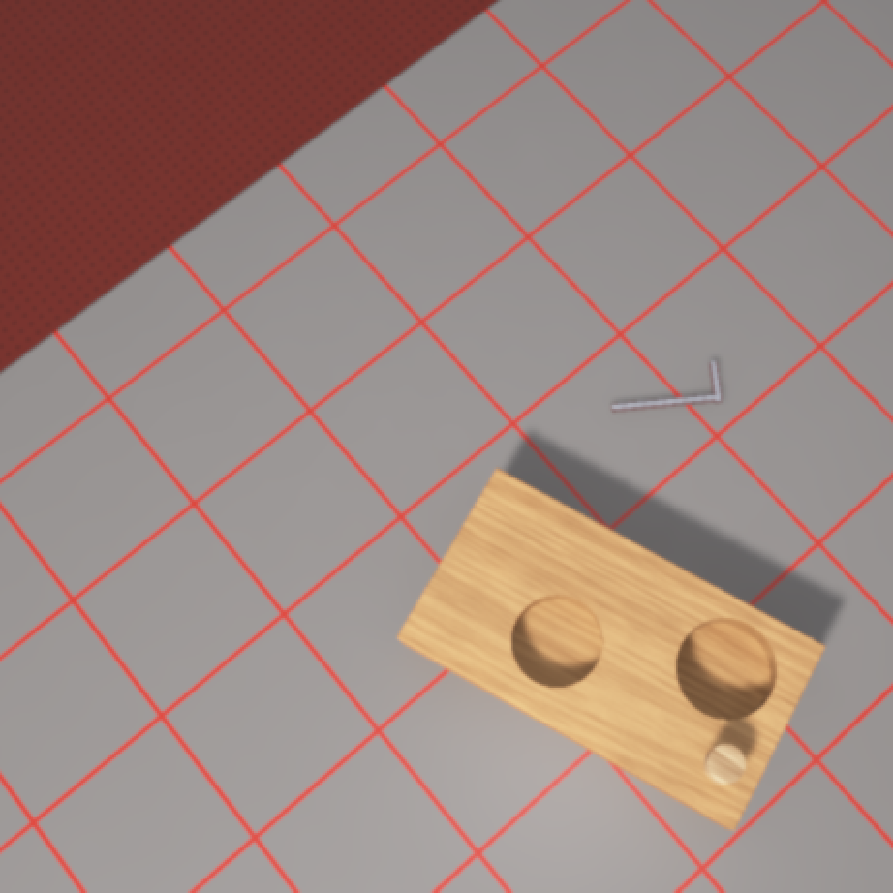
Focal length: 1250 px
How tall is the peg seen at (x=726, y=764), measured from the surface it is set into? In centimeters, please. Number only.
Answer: 1.1
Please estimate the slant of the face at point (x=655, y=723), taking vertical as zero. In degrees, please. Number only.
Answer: 90
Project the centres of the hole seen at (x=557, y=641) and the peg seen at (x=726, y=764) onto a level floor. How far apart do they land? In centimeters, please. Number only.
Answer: 6.8
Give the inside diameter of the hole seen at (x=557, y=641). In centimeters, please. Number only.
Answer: 3.1
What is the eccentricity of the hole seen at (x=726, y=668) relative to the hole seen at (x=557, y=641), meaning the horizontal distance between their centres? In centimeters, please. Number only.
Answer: 5.8
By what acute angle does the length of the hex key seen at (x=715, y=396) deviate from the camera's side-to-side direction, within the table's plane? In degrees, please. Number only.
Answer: 4
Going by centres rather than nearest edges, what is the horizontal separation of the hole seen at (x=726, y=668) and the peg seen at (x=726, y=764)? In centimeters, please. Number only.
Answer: 3.1
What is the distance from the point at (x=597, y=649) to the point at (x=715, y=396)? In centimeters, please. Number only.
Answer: 10.6
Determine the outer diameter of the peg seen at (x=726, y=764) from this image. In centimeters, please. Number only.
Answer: 1.2
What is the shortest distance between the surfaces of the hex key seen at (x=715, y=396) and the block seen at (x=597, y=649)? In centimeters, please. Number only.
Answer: 4.4
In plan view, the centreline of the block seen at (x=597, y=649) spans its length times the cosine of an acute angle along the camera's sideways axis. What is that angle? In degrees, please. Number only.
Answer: 31
